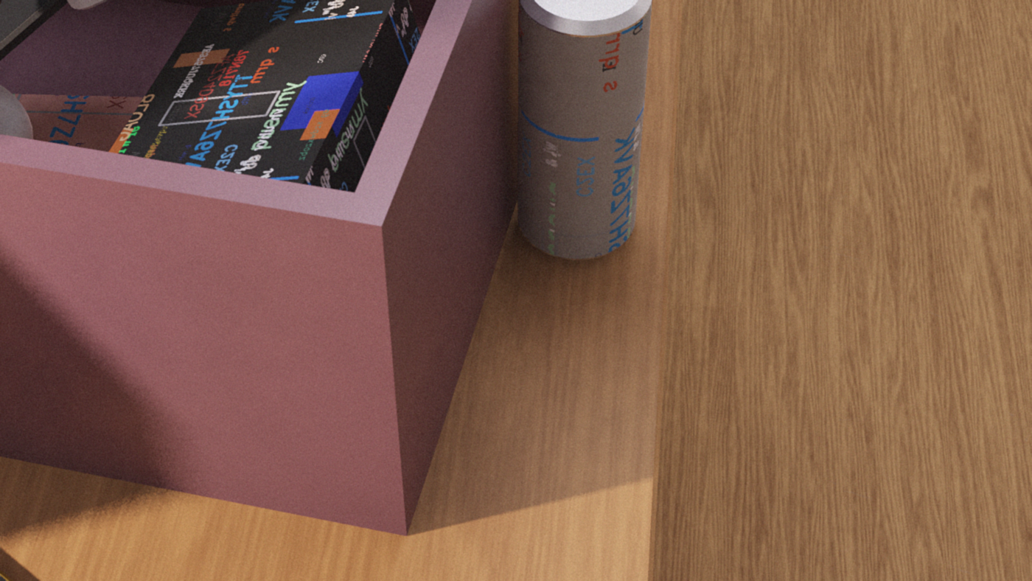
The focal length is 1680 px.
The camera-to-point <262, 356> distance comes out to 23.1 inches.
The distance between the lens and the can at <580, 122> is 26.9 inches.
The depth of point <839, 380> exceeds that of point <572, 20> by 39.7 inches.
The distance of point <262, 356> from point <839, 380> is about 45.2 inches.
